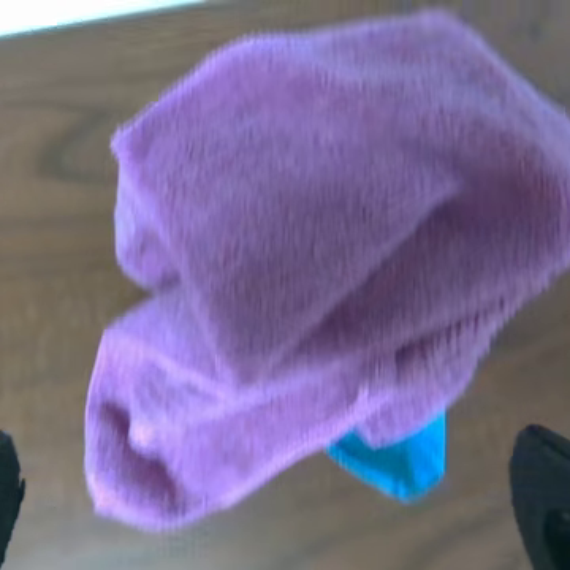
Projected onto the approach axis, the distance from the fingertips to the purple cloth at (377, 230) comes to 94 mm.
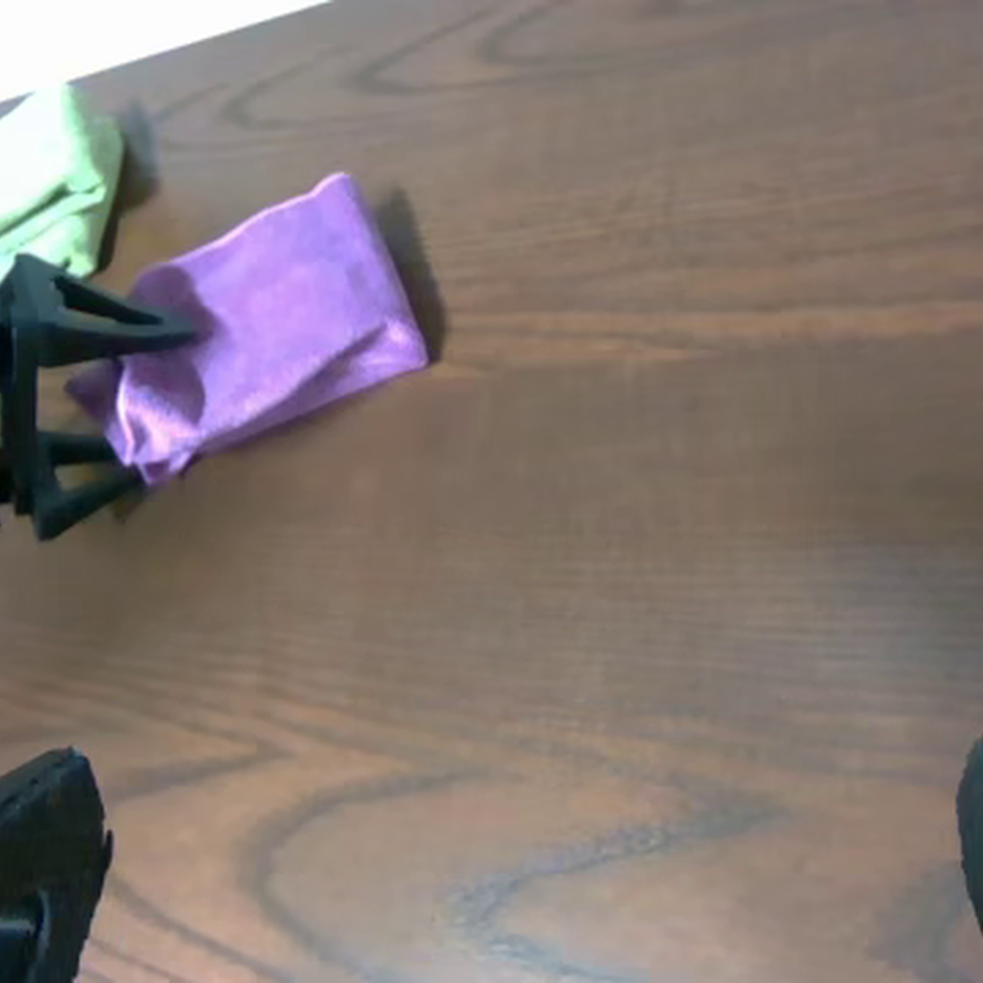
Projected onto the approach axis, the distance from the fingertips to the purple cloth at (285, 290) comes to 356 mm.
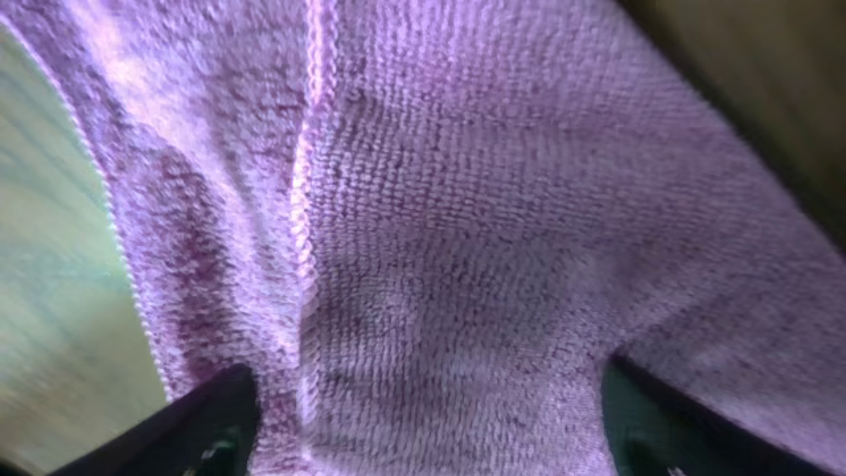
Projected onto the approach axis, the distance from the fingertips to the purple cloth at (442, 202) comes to 6 mm.
